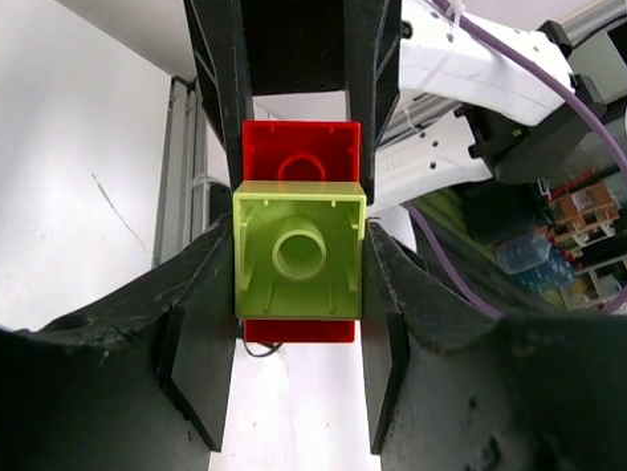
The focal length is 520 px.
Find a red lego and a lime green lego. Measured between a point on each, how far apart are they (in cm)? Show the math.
Red lego: pixel (284, 151), depth: about 14.7 cm
Lime green lego: pixel (298, 228), depth: about 12.5 cm
Offset across the image: about 2.0 cm
Depth offset = 14.7 - 12.5 = 2.2 cm
Distance = sqrt(offset across the image^2 + depth offset^2) = sqrt(2.0^2 + 2.2^2) = 3.0 cm
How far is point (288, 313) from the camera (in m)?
0.128
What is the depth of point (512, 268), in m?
4.308
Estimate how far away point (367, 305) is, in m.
0.111
